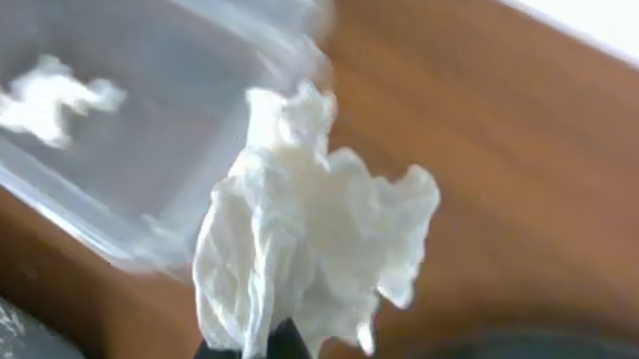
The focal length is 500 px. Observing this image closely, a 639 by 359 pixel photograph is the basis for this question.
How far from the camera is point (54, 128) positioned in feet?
1.144

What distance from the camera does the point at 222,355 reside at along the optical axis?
7.0 centimetres

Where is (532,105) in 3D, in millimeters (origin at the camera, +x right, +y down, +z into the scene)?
(150, -54, 370)

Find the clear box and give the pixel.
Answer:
[164,52]

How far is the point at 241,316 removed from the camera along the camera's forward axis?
0.081m

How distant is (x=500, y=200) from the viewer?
35.1 cm

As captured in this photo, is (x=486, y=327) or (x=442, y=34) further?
(x=442, y=34)

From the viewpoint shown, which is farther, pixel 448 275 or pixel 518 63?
pixel 518 63

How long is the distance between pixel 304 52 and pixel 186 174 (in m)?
0.124

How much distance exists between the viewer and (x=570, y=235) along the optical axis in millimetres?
345

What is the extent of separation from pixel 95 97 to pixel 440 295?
0.922ft

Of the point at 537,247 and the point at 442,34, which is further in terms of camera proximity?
the point at 442,34

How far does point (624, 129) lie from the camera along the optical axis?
0.367m

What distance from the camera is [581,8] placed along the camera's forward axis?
1.257ft

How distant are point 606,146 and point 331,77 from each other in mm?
193

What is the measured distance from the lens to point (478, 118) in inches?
14.43

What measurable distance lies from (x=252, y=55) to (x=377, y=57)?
0.094 m

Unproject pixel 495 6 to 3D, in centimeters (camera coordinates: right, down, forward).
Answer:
(13.4, -13.3, 39.1)

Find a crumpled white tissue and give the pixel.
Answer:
(307, 230)
